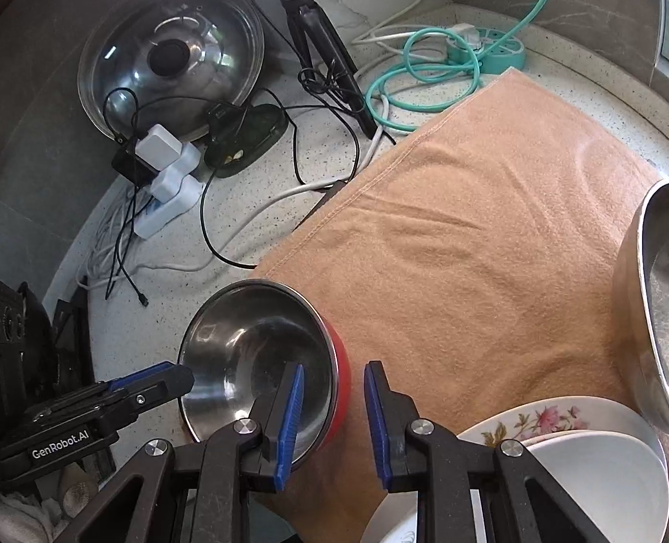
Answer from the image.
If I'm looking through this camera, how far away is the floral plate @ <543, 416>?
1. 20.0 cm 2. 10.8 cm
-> 2. 10.8 cm
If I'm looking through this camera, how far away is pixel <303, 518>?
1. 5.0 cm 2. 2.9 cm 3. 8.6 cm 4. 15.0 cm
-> 4. 15.0 cm
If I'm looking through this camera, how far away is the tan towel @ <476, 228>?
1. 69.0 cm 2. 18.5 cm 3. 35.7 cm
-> 2. 18.5 cm
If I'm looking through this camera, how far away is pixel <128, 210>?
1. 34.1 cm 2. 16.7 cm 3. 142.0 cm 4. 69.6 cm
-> 1. 34.1 cm
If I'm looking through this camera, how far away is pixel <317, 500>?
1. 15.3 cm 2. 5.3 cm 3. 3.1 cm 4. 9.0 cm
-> 1. 15.3 cm
